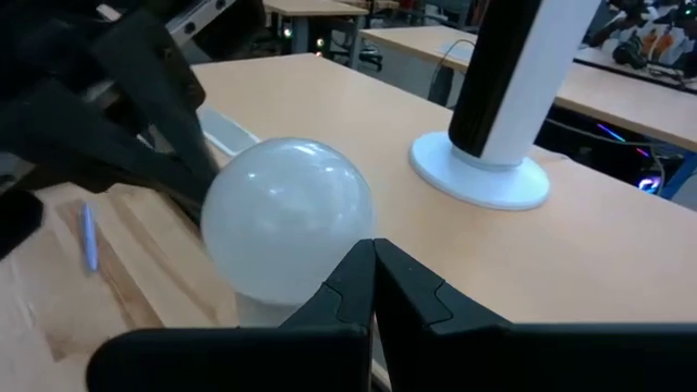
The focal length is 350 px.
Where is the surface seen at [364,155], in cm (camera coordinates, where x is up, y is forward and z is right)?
(8.1, 76.2, 4.1)

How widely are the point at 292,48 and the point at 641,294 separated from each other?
267.8 centimetres

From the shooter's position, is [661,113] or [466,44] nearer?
[661,113]

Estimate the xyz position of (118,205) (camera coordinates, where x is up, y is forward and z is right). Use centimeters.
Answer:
(-1.6, 52.6, -33.5)

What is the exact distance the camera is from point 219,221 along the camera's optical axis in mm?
130

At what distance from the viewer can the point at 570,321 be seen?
46.6cm

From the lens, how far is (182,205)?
1.750 feet

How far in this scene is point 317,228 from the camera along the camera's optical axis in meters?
0.127

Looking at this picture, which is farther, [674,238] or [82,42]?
[674,238]

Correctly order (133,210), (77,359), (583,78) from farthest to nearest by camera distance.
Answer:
(583,78)
(133,210)
(77,359)

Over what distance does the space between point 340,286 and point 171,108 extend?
113mm

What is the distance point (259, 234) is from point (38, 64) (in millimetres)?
111

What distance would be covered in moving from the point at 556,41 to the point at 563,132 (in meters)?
1.113

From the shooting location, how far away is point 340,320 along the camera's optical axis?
6.1cm

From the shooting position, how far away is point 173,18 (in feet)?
0.552

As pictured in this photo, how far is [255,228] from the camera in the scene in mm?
126

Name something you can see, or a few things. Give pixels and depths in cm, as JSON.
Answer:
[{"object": "globe", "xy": [285, 219], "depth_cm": 12.5}]

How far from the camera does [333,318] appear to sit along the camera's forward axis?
62 mm
